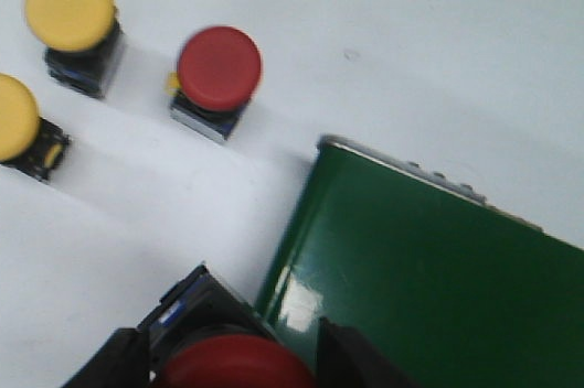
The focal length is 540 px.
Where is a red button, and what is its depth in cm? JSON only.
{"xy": [220, 65], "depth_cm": 23.9}
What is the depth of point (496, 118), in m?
0.33
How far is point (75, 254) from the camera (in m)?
0.30
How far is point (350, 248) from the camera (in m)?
0.25
